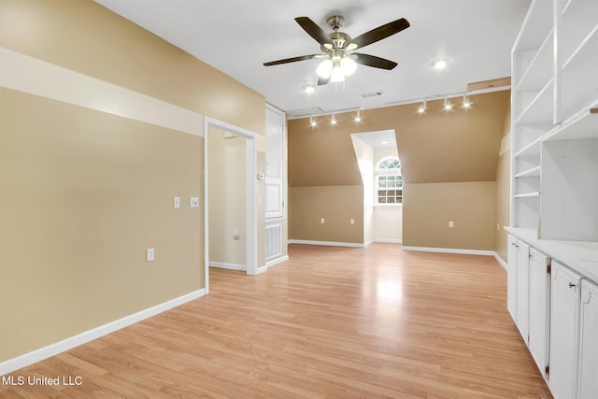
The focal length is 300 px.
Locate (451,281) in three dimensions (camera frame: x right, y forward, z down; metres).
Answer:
(2.18, 4.22, 1.17)

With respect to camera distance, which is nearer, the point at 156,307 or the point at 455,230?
the point at 156,307

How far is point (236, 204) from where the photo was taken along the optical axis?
192 inches

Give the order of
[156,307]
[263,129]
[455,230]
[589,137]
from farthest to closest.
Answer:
[455,230]
[263,129]
[156,307]
[589,137]

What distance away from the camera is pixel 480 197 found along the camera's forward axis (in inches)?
247

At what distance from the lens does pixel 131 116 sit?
109 inches

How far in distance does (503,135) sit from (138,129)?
5.77 meters

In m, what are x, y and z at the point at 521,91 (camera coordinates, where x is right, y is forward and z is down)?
(2.18, 2.89, -1.06)

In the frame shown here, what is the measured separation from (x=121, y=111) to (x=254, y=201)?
2256 mm

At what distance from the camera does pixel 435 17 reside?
2.69m

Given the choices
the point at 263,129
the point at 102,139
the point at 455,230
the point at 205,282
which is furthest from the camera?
the point at 455,230

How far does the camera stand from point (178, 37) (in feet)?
9.97

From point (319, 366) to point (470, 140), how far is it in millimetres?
5219

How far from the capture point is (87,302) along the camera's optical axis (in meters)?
2.42

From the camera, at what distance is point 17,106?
2029 millimetres

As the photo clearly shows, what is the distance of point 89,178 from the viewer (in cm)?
244

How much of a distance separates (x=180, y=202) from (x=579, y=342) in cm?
327

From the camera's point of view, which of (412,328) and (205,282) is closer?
(412,328)

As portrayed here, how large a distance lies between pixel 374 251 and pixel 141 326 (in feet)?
16.6

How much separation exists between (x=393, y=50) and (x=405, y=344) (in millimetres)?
2970

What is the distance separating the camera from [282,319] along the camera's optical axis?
2.90m

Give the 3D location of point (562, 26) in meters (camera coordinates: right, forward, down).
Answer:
(1.65, 1.85, -1.08)

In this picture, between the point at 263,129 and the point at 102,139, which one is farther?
the point at 263,129
